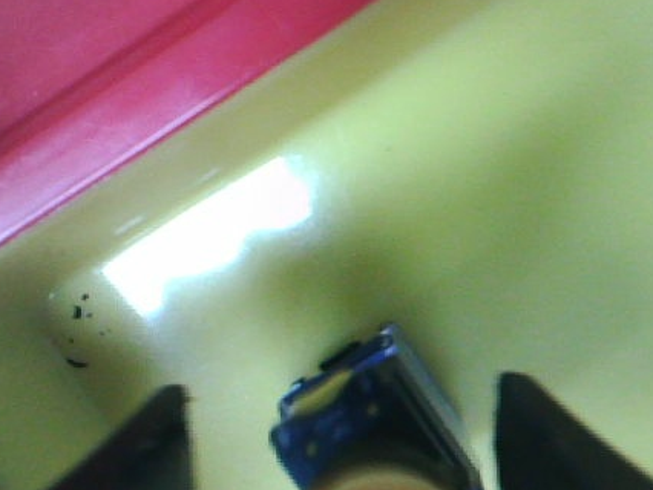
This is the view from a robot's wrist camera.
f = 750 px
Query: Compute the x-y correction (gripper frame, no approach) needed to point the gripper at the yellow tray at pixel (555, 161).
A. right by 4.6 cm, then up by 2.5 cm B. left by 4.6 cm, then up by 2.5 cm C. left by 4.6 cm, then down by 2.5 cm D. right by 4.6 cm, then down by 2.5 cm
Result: A.
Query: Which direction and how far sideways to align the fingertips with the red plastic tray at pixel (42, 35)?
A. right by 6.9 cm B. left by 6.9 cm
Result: B.
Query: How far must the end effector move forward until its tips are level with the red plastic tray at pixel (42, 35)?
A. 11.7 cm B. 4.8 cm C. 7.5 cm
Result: C.
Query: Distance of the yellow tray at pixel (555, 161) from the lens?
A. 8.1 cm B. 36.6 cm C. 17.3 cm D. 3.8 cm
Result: C.
